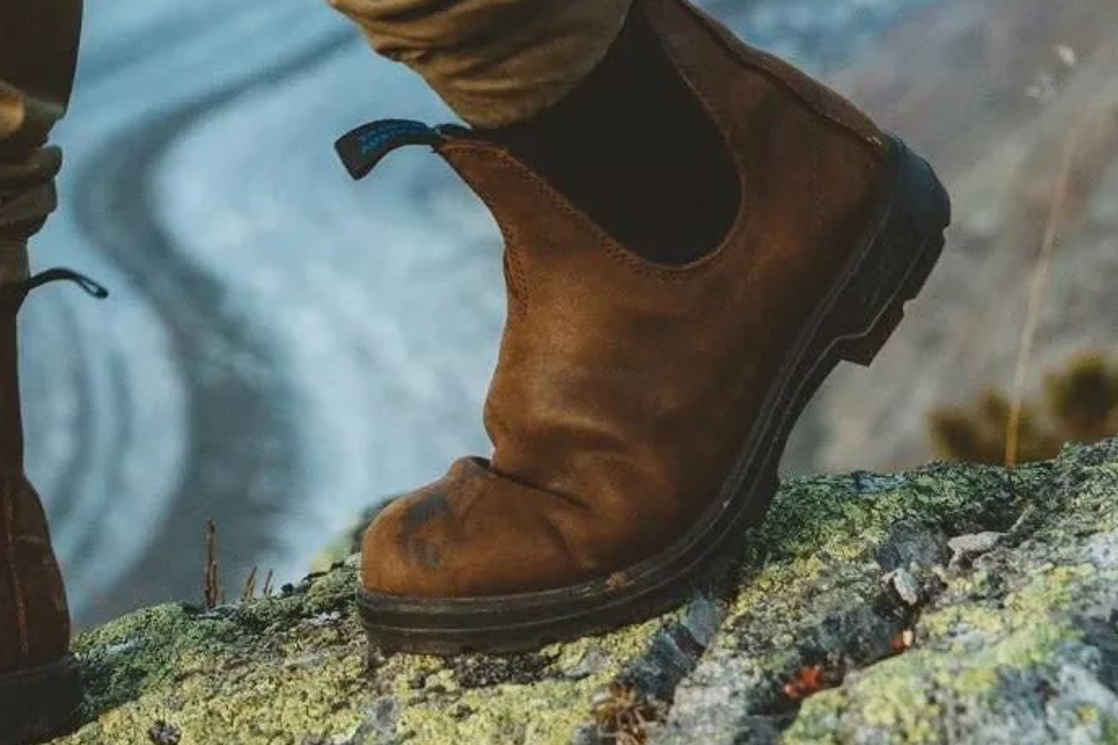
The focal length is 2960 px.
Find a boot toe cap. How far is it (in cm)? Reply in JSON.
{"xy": [468, 540], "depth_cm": 114.3}
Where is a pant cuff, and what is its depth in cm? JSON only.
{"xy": [554, 20], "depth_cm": 109.3}
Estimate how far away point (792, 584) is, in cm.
115.2
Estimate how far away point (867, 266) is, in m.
1.182
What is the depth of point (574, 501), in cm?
113.4
